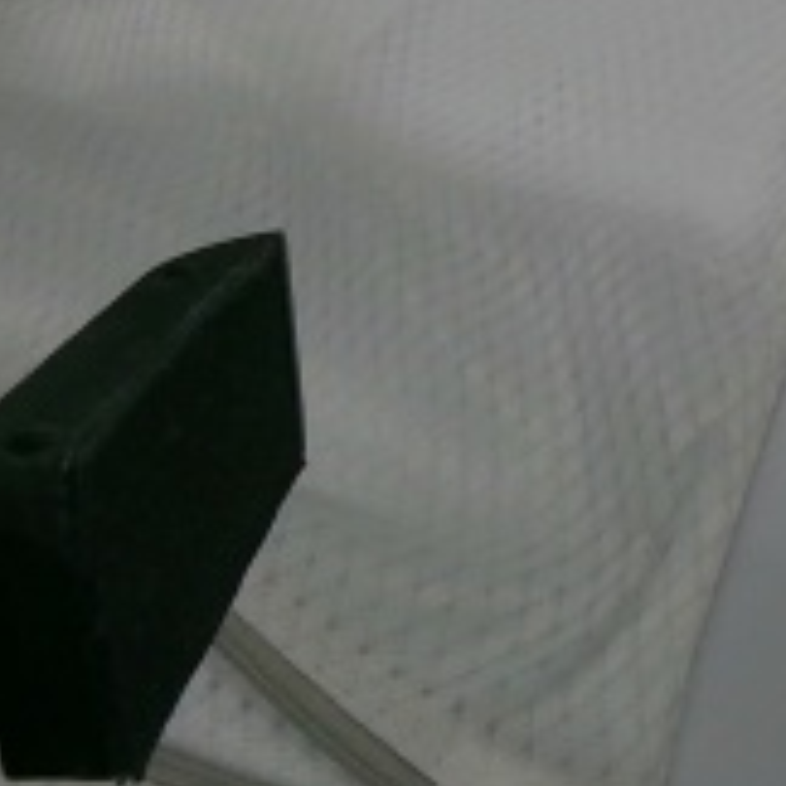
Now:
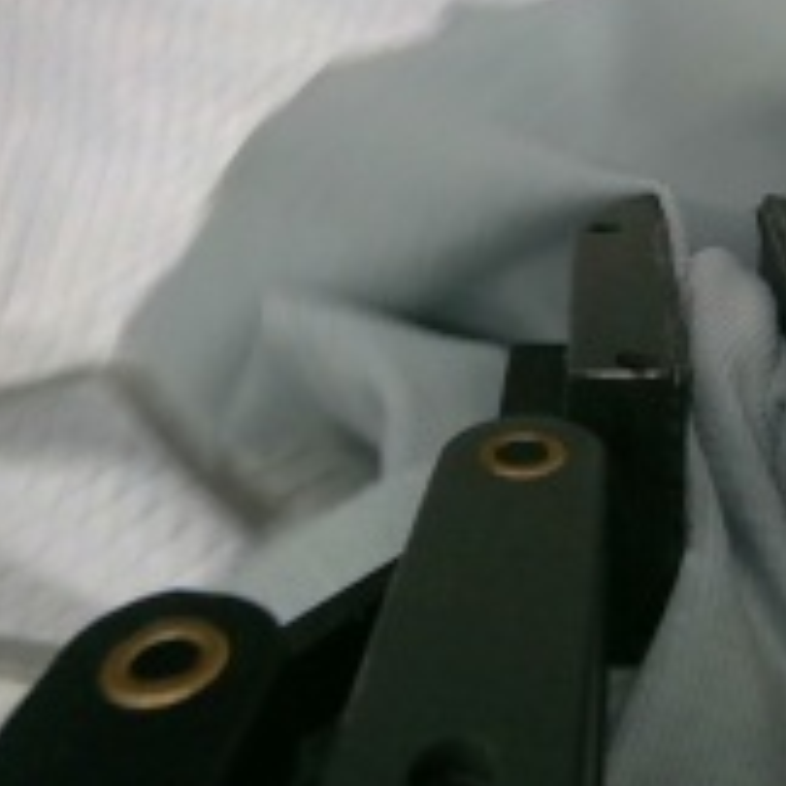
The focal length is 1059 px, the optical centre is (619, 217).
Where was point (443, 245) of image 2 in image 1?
hidden
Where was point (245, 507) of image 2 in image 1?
hidden
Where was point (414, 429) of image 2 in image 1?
hidden
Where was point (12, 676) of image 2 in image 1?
out of view
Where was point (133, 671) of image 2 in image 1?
on the gripper
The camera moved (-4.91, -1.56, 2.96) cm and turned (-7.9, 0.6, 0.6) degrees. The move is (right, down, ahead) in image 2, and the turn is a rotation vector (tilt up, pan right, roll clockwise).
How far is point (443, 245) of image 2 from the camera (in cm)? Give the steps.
Match in image 1: hidden, so can't triangulate
Depth by eye ≈ 14.5 cm
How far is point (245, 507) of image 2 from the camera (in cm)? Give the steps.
Match in image 1: hidden, so can't triangulate
Depth by eye ≈ 16.9 cm
